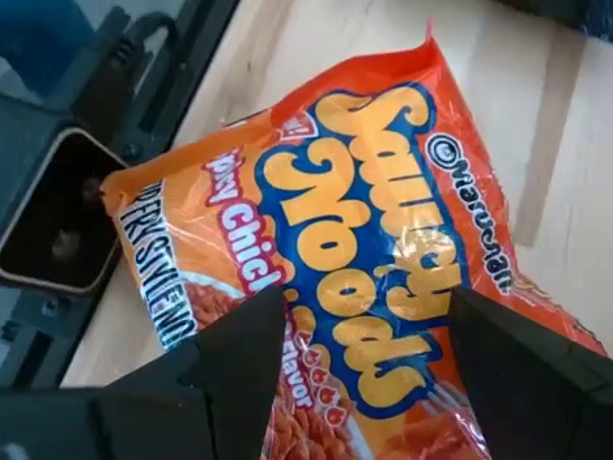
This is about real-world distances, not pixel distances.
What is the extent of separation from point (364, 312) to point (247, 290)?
0.091 feet

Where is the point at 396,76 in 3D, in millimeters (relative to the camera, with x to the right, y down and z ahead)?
(23, -40, 109)

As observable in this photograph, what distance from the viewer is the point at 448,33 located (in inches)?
6.25

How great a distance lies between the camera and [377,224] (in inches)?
3.91

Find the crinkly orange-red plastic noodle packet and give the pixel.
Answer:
(362,245)

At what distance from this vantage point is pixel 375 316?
0.097m

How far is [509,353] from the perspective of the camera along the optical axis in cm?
7.5

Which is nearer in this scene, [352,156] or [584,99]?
[352,156]

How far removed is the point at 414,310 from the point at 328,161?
0.133 ft

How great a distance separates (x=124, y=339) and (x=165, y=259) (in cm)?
5.2

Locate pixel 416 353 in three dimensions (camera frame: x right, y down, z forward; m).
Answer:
(0.025, 0.028, 0.095)

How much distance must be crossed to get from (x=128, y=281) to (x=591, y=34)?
19.1cm

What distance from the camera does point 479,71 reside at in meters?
0.156

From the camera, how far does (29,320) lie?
138 mm

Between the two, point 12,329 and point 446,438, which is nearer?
point 446,438

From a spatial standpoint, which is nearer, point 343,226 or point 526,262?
point 343,226

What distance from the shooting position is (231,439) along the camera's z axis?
69mm

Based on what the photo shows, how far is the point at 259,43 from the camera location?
0.159 metres
